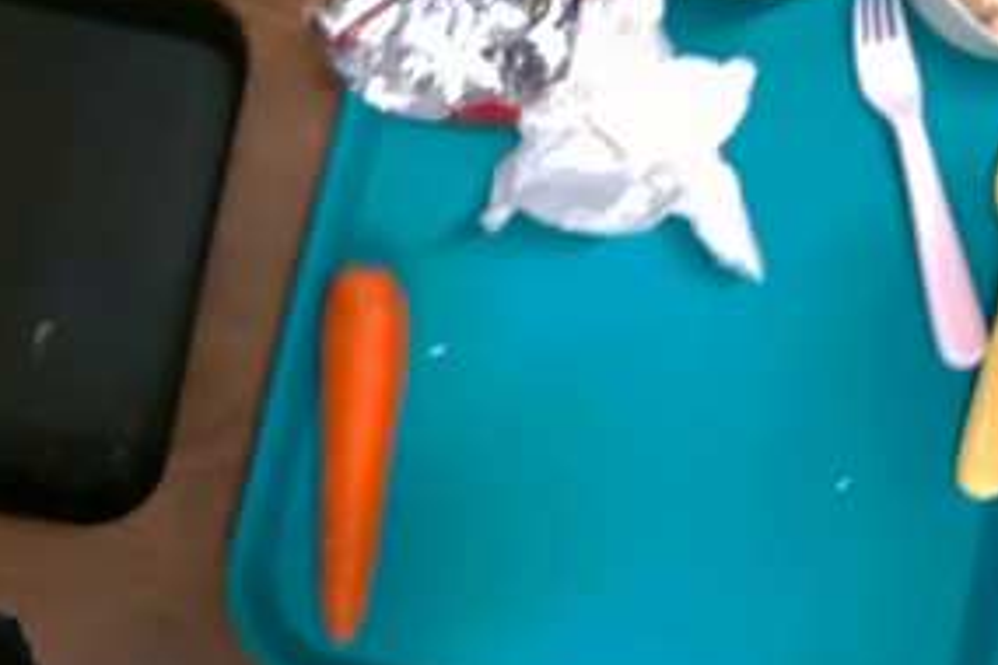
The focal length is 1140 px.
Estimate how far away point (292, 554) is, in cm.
41.8
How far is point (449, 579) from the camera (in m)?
0.428
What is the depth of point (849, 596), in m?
0.452
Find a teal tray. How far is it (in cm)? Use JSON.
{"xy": [698, 575], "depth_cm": 44.3}
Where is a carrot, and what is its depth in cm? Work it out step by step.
Location: (362, 323)
Endpoints: (365, 267), (365, 614)
Apparent size = 614 - 267 = 347 px
Actual size ~ 12.7 cm
Depth = focal length * actual size / apparent size = 1140 * 12.7 / 347 = 41.7 cm
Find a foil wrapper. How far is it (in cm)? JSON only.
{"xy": [449, 26], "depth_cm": 41.0}
